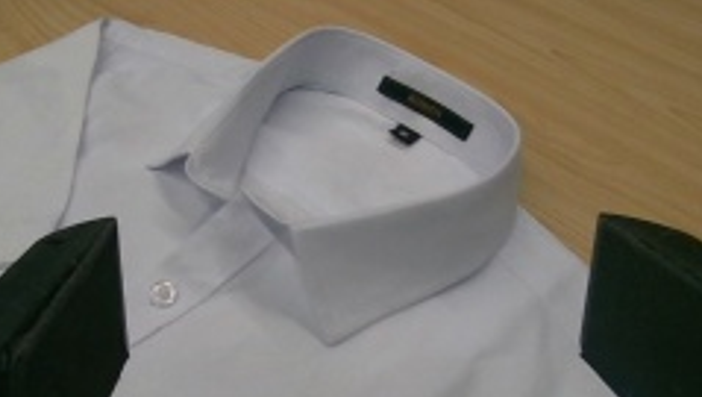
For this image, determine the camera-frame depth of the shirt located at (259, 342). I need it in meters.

Depth: 0.251 metres.

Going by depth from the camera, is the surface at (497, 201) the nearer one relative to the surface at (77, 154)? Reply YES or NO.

YES

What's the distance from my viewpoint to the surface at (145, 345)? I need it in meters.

It's 0.248 metres away.

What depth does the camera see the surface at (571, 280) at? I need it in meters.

0.275 metres, roughly.

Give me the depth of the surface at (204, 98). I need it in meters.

Looks like 0.357 metres.

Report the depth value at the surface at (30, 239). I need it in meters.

0.281 metres, roughly.

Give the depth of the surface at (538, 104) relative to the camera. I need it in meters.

It's roughly 0.367 metres from the lens.

